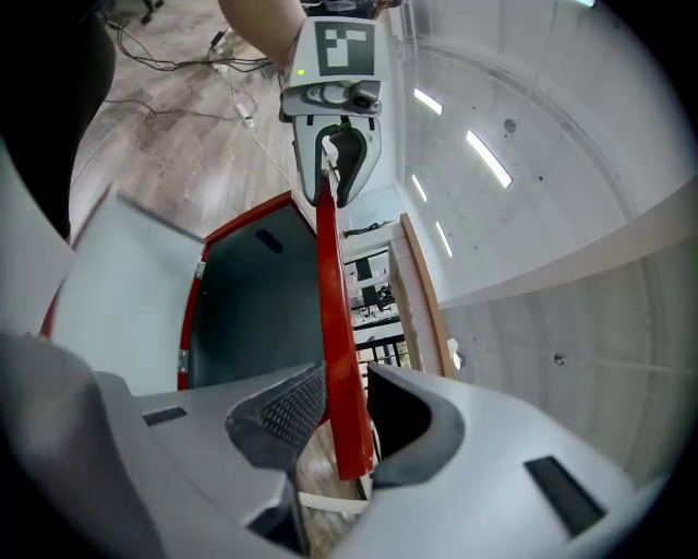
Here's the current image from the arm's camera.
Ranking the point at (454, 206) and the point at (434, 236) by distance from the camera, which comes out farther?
point at (434, 236)
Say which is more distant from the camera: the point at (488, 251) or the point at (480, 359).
point at (480, 359)
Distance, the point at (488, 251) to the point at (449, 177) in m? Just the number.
2.54
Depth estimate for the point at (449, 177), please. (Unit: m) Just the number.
4.12
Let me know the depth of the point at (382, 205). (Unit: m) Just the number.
5.95
